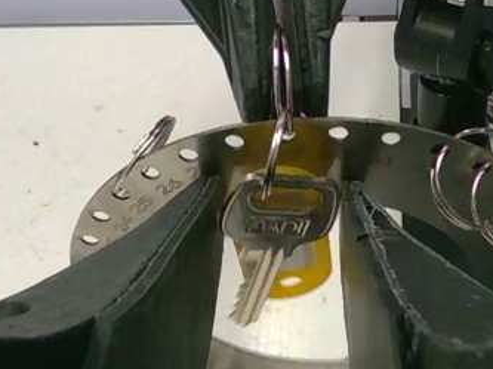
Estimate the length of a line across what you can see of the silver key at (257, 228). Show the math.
Real size ≈ 1.8 cm
Endpoints: (227, 204), (288, 254)
Size in the image = √((288 − 227)² + (254 − 204)²) = 79 px
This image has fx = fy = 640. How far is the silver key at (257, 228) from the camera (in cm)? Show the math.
Distance from the camera = focal length × real size / size in the image = 640 × 1.8 / 79 = 14.6 cm
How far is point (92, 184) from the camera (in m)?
0.588
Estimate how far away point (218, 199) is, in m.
0.134
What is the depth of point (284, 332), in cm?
44.6
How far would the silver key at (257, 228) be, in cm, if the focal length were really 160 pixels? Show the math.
Distance from the camera = focal length × real size / size in the image = 160 × 1.8 / 79 = 3.6 cm
